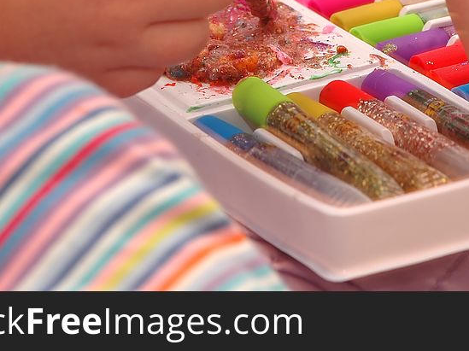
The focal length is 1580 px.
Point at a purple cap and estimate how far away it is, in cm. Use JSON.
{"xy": [413, 43], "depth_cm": 70.8}
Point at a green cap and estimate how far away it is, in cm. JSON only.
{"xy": [388, 28], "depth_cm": 73.0}
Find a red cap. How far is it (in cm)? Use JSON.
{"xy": [438, 58], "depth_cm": 68.8}
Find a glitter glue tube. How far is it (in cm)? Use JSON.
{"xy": [454, 120], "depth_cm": 62.6}
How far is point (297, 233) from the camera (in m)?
0.561
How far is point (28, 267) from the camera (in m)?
0.434
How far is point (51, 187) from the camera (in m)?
0.436
